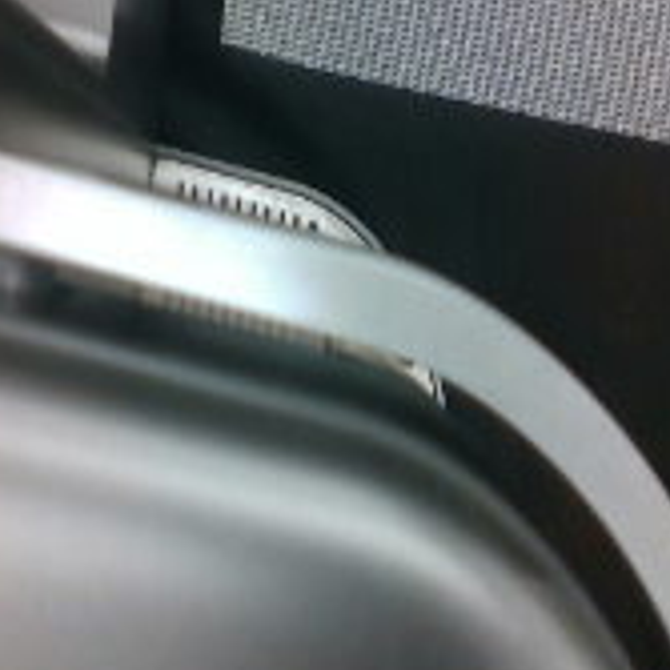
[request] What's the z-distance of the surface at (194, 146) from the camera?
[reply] 39.5 cm from the camera.
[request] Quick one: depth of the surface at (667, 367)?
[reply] Somewhere near 41.7 cm.
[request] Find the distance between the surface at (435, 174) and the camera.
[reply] The camera is 40.7 cm from the surface at (435, 174).
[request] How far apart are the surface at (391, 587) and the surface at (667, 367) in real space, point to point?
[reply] Roughly 34.5 cm.
